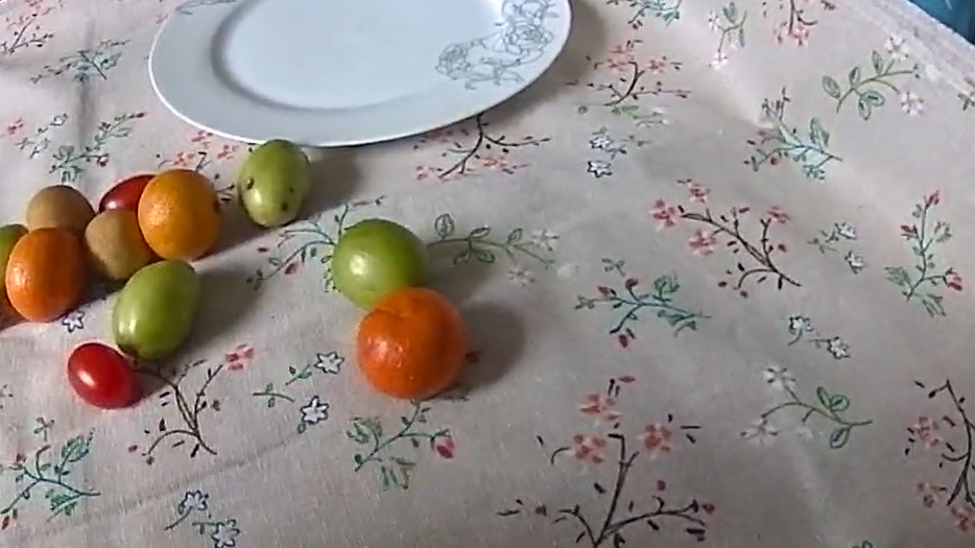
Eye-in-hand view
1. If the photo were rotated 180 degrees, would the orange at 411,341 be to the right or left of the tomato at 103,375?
left
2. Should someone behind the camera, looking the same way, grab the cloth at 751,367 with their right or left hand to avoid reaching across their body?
right
